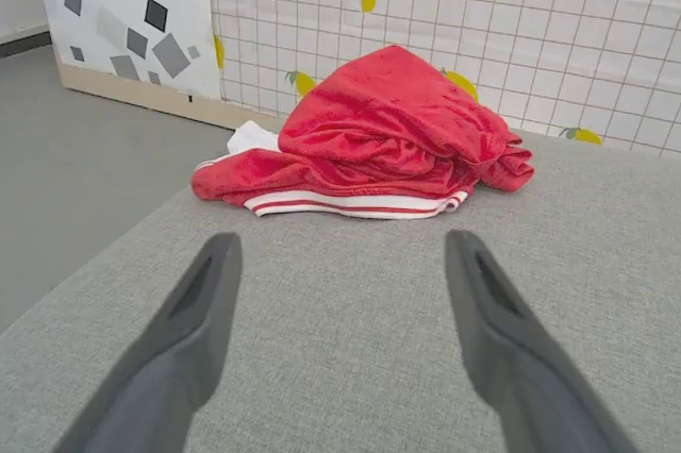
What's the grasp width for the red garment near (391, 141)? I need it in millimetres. 113 mm.
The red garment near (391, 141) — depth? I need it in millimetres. 353 mm.
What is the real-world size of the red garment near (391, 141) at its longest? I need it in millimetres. 228 mm.
